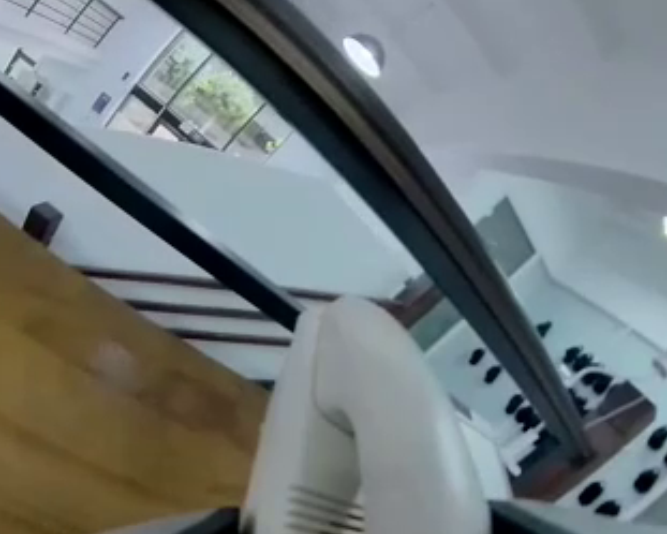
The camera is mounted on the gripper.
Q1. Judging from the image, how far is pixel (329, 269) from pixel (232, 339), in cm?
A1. 81.7 cm

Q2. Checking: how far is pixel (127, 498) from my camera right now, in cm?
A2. 17.2 cm

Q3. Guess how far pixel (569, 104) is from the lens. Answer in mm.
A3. 2339 mm

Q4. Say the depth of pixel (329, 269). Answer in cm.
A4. 227.0 cm

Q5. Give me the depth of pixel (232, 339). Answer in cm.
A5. 210.4 cm

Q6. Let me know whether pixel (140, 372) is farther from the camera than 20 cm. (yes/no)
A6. yes

